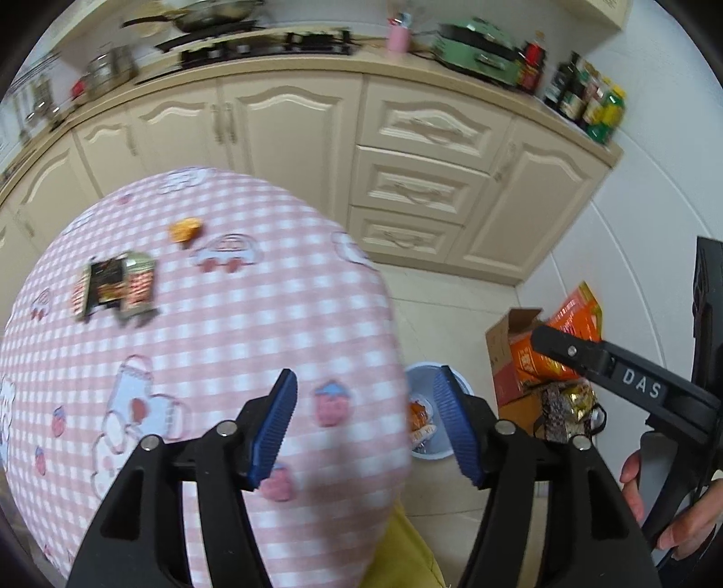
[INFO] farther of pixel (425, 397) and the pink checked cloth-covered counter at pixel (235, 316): pixel (425, 397)
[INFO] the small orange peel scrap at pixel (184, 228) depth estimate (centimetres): 23.0
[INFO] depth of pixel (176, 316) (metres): 0.193
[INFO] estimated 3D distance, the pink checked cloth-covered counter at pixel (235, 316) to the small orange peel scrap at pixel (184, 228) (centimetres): 12.1
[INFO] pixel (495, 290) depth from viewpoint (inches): 46.5
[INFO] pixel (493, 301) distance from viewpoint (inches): 45.0
